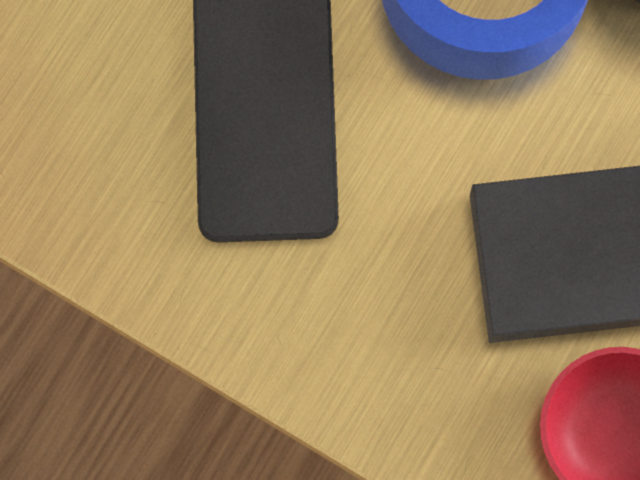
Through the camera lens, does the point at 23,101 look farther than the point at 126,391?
No

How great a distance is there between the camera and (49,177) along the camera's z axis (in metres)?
0.96

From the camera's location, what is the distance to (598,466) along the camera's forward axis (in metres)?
0.93

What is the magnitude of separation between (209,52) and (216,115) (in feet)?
0.11

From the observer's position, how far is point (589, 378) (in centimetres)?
92.7

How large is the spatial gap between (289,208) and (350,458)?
0.427 ft

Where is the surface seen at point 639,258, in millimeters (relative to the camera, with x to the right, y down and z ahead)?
(159, 9, 924)

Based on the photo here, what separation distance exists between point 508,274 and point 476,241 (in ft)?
0.10

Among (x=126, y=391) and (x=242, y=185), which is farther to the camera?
(x=126, y=391)

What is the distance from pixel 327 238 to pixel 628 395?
0.17 metres

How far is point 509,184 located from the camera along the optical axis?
0.93 meters

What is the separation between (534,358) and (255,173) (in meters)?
0.17

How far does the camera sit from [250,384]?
3.082 feet

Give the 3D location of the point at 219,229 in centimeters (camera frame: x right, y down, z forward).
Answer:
(-5.1, -0.5, 94.7)

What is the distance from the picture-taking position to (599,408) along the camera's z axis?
931 mm

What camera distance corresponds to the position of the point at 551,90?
0.97 m

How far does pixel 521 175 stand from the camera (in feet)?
3.15

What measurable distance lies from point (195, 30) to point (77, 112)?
75 millimetres

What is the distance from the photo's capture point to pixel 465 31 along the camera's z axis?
36.42 inches

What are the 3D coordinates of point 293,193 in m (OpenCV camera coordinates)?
(-0.014, -0.024, 0.951)

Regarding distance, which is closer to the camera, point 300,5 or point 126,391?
point 300,5
